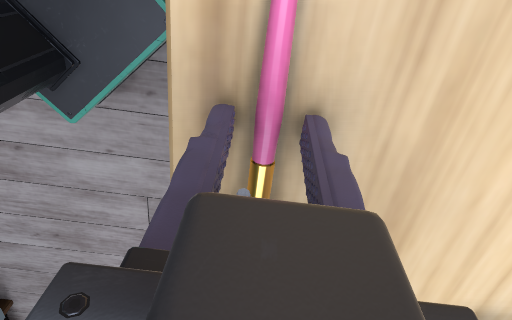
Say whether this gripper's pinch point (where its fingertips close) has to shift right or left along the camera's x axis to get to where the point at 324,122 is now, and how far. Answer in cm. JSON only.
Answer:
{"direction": "right", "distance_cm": 2.7}

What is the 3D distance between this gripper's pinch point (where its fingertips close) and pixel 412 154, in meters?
0.081

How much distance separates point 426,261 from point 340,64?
152mm

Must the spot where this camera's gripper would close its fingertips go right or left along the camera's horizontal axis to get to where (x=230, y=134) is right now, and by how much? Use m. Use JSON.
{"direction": "left", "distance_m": 0.018}

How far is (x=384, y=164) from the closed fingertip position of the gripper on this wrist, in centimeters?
7.0

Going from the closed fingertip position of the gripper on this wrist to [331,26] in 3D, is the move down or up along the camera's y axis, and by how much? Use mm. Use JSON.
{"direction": "up", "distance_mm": 41}

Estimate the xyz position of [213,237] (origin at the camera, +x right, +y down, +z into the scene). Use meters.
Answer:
(-0.006, 0.010, 0.043)

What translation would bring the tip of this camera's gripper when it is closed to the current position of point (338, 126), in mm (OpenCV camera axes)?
(37, 1, 3)

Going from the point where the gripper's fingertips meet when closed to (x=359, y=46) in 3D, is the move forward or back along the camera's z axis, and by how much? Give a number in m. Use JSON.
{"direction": "back", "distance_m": 0.018}

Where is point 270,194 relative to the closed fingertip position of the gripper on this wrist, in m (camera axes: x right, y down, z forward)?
(0.003, 0.039, 0.029)

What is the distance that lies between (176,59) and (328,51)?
72mm

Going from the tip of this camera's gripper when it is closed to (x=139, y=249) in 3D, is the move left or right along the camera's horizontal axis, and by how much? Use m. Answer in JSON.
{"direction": "left", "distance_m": 0.034}

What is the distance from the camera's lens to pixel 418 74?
6.09 inches

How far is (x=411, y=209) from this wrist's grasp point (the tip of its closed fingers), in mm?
105

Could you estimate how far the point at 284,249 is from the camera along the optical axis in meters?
0.042

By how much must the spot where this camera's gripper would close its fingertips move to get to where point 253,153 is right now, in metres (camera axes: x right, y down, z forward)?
(-0.008, 0.015, -0.001)

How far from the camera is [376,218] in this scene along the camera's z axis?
50 mm

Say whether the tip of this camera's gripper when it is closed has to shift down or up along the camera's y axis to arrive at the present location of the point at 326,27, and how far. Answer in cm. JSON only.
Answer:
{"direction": "up", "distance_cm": 4.1}

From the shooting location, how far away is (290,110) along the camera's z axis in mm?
167

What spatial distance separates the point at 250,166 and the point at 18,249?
1.832 meters
